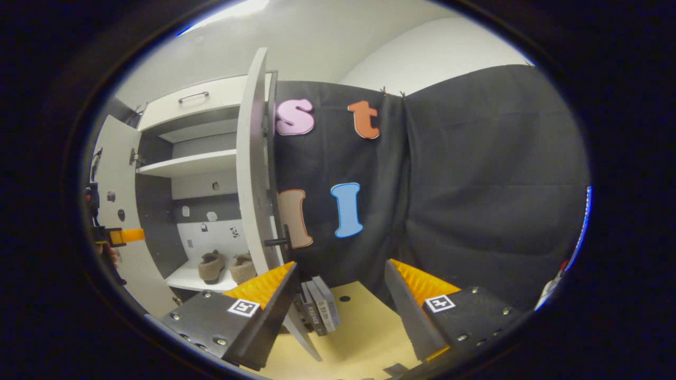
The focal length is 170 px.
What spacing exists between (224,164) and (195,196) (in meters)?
0.284

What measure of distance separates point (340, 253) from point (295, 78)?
3.036 m

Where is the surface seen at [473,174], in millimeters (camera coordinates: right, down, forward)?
(593, -93, 573)

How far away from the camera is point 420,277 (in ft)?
0.335

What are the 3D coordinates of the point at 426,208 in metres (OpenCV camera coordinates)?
(0.445, 0.084, 0.783)

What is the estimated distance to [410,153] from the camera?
0.885 metres

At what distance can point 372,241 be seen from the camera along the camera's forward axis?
33.84 inches

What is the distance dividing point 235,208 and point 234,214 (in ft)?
0.101

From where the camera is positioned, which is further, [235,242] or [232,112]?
[235,242]

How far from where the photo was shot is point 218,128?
48.1 centimetres

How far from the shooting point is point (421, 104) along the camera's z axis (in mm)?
799

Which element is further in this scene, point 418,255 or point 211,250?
point 418,255

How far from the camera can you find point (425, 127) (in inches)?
30.87

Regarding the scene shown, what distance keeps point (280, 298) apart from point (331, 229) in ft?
2.361

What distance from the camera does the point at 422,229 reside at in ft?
2.626

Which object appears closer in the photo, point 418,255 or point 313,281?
point 313,281

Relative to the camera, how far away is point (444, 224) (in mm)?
688

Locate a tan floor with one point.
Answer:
(359, 332)
